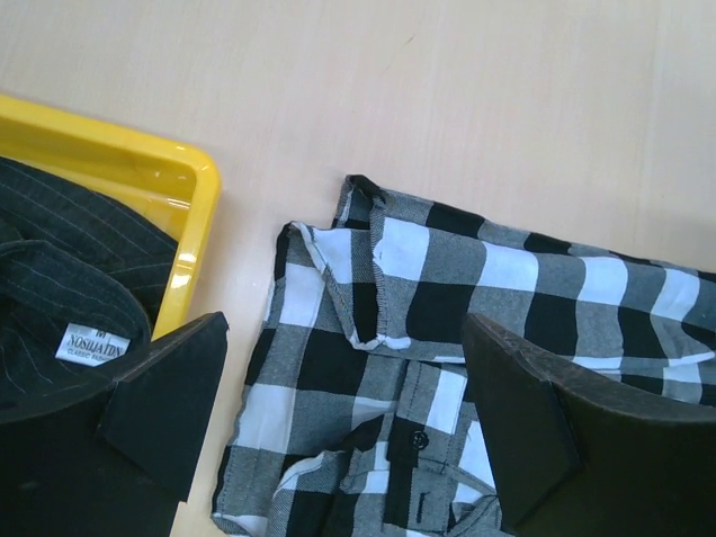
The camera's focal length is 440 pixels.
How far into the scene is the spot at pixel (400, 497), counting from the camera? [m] 0.283
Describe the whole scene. A black, white and grey checked garment with a button is spread loosely on a light-coloured surface. To its left is a yellow bin containing dark pinstriped cloth with a white label. Two black gripper fingers reach in from the bottom of the view.
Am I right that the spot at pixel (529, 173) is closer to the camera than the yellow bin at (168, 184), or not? No.
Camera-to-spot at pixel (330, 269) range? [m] 0.288
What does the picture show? A black and white checked shirt lies on a pale surface between two dark gripper fingers, beside a yellow bin holding dark striped fabric.
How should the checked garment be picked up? Pinch a raised fold of fabric gently.
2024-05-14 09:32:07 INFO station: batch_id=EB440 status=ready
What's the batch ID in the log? EB440
